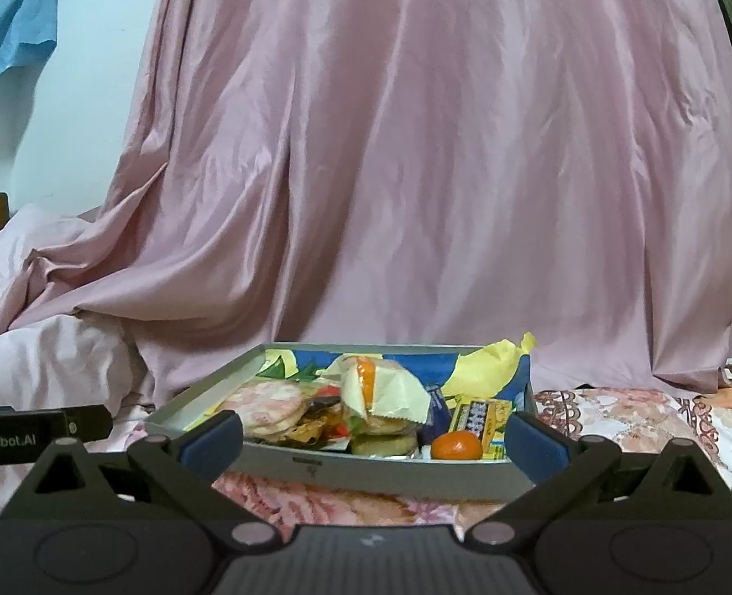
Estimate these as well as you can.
Euclidean distance the tray near (369, 476) to the small orange fruit near (456, 444) (metres) = 0.067
est. distance the round wrapped cake near (267, 405) to the yellow printed packet near (482, 418) (metres) = 0.184
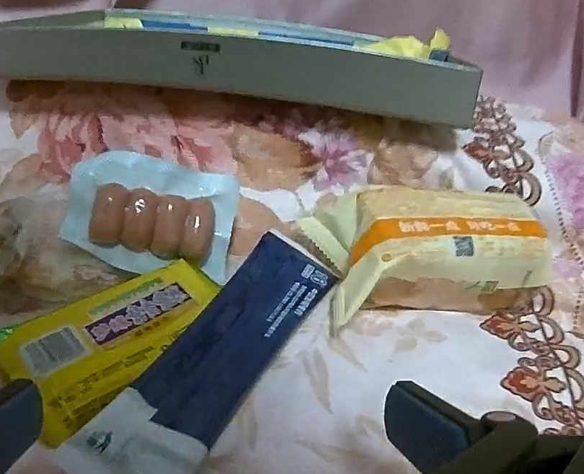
Euclidean distance the dark blue packet near (234, 330) to the spot at pixel (100, 229) (metres) = 0.085
est. distance the grey box near (221, 71) to the spot at pixel (10, 172) (metres) = 0.176
